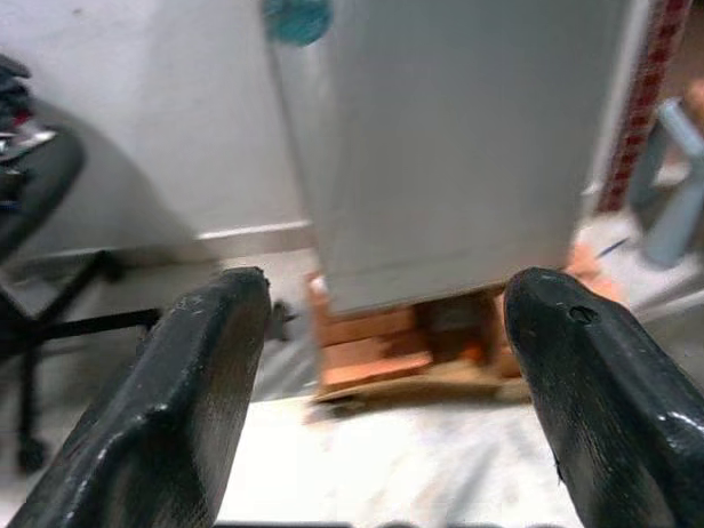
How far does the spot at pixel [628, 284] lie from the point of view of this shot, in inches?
42
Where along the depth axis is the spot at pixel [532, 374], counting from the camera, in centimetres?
9
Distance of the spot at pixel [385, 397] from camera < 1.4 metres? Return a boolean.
True
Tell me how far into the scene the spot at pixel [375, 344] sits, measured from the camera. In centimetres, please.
95
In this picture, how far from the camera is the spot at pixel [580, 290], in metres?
0.08
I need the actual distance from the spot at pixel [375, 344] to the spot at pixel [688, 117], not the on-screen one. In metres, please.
0.86
